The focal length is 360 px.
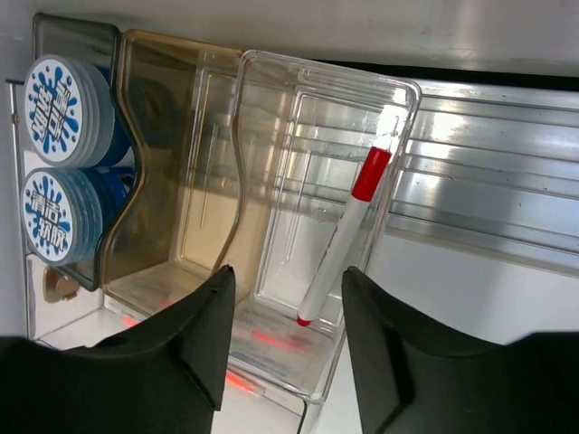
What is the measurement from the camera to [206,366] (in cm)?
9.3

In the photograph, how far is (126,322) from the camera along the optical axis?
1.075 ft

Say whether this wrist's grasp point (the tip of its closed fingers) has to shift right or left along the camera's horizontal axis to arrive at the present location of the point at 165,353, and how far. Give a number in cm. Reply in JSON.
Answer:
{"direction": "left", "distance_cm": 2.1}

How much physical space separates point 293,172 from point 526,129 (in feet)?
0.445

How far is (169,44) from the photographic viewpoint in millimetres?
203

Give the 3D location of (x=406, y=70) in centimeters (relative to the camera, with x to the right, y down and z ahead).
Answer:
(6.7, -9.1, 21.3)

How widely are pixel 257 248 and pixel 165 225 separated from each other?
0.241 feet

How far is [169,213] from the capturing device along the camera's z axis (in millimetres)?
268

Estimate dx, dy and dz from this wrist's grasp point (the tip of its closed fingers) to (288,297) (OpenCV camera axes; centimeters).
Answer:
(-0.3, 3.2, 10.3)

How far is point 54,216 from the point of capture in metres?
0.221

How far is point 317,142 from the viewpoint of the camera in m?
0.227

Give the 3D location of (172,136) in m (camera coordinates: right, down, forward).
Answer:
(-0.086, -0.059, 0.247)

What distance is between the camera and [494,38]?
150 mm

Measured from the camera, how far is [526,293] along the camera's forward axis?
19.2 cm

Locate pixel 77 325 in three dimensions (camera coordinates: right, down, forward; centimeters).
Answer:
(-22.4, 10.6, 36.1)

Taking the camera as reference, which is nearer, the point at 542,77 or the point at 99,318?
the point at 542,77

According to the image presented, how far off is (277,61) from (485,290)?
165 millimetres

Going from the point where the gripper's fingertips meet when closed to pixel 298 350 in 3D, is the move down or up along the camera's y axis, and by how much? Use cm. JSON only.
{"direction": "down", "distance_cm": 5.9}

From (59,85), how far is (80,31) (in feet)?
0.107

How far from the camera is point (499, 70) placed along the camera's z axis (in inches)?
7.54

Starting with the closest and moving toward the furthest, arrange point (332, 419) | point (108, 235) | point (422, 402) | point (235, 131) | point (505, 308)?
1. point (422, 402)
2. point (235, 131)
3. point (505, 308)
4. point (108, 235)
5. point (332, 419)

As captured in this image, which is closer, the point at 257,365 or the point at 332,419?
the point at 257,365

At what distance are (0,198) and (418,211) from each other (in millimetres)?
441

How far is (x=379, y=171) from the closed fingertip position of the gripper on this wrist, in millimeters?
80

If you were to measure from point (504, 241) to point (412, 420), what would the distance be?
0.161 metres

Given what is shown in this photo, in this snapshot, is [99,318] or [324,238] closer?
[324,238]

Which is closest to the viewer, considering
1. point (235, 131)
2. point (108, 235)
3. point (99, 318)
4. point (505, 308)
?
point (235, 131)
